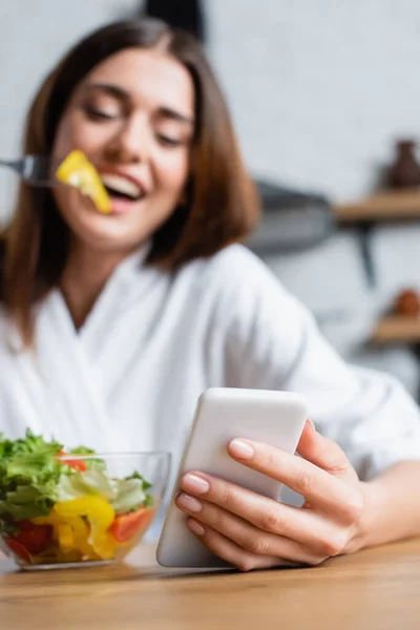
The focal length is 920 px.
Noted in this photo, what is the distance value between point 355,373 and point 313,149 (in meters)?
1.81

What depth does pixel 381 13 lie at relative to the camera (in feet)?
10.00

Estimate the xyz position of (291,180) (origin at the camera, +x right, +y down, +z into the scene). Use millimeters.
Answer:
(269, -447, 3053)

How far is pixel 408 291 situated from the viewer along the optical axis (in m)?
2.92

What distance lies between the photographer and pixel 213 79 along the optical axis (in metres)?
1.54

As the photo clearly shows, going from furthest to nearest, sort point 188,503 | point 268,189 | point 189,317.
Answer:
point 268,189 > point 189,317 > point 188,503

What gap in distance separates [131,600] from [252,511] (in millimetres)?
154

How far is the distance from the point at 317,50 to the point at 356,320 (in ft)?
2.97

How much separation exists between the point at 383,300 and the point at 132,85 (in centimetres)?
173

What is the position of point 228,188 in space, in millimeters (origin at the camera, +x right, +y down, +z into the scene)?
(31, -212, 1547)

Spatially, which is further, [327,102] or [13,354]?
[327,102]

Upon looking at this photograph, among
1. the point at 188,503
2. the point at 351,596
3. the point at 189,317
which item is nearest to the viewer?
the point at 351,596

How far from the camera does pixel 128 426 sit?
1.37 m

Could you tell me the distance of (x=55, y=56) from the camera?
10.4ft

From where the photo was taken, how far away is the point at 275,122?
3.08m

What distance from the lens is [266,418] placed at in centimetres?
71

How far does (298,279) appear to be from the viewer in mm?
3014

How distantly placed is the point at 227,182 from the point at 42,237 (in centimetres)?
33

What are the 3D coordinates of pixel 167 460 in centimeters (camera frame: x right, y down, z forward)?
(-4, 13, 85)

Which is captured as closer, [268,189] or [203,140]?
[203,140]

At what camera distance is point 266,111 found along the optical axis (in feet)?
10.1

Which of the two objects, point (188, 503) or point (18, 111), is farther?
point (18, 111)

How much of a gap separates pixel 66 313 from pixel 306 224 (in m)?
1.64
